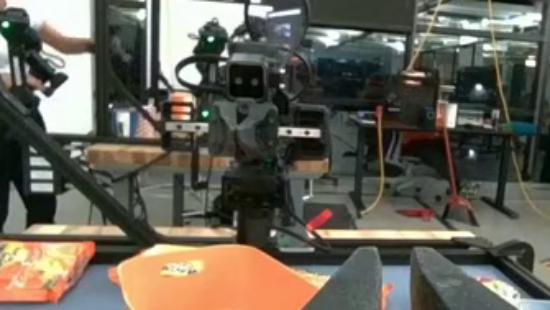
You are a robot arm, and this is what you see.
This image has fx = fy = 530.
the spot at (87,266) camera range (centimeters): 71.3
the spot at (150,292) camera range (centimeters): 55.4
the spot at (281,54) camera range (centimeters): 62.1
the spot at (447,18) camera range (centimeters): 489.2
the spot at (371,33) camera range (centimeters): 492.4
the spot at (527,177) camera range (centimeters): 519.5
